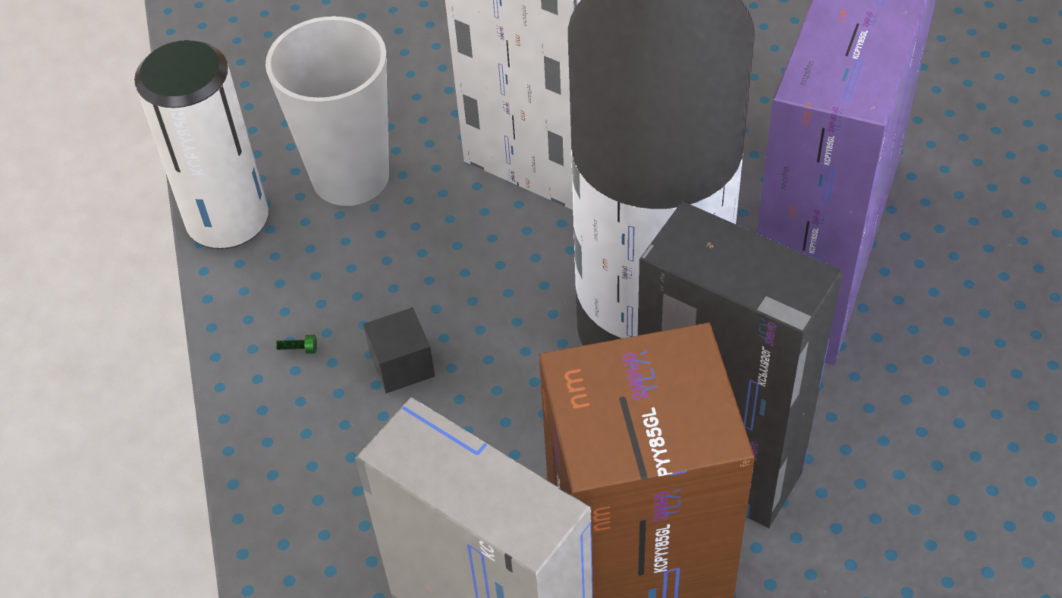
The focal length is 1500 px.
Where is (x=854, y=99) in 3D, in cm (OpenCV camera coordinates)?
(15.5, -9.6, 71.6)

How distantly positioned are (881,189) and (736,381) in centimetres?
18.5

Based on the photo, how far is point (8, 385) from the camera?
5.809ft

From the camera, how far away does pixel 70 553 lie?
1.63m

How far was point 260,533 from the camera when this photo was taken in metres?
0.82

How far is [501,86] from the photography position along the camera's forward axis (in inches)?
35.14

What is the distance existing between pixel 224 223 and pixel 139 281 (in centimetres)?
98.7

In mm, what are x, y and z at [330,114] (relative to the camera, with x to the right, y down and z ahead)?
(-117, -108, 876)

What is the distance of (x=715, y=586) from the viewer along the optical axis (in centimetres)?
70.6

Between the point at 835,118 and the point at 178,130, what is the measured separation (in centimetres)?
37.0

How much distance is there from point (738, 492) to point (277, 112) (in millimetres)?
498

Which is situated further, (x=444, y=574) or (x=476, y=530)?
(x=444, y=574)

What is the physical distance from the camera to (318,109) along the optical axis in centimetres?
87.2

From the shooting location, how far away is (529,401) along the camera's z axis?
2.823 feet

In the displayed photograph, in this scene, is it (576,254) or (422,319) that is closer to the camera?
(576,254)

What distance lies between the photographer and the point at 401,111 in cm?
100.4

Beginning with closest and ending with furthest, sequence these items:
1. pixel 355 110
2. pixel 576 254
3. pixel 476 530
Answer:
pixel 476 530
pixel 576 254
pixel 355 110

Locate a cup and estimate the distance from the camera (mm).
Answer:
(341,122), 884 mm
